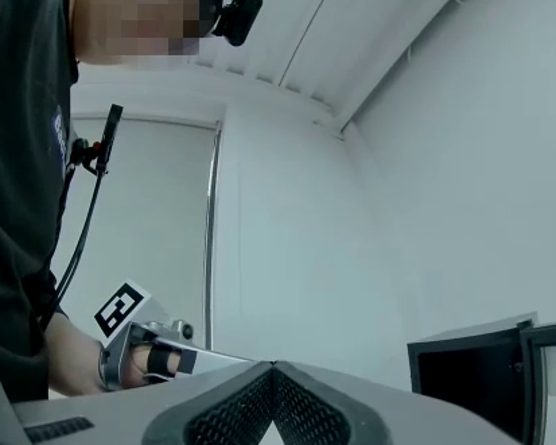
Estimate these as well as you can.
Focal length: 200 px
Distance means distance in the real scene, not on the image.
The segment joining the point at (x=317, y=282) and the point at (x=444, y=327) has a length of 27 inches.
The point at (x=399, y=349) appears at a camera distance of 33 inches.
Between the point at (x=397, y=264) and the point at (x=209, y=429), the one lying at greater depth is the point at (x=397, y=264).
The point at (x=317, y=282) has a depth from the camera of 35 inches.
The estimated distance from the point at (x=133, y=345) to the point at (x=376, y=212) is 56 inches.
The segment joining the point at (x=209, y=429) and the point at (x=397, y=264) has a length of 50 inches.
Seen from the camera, the point at (x=133, y=345) lies at a depth of 5 inches.
The depth at the point at (x=444, y=327) is 29 inches.
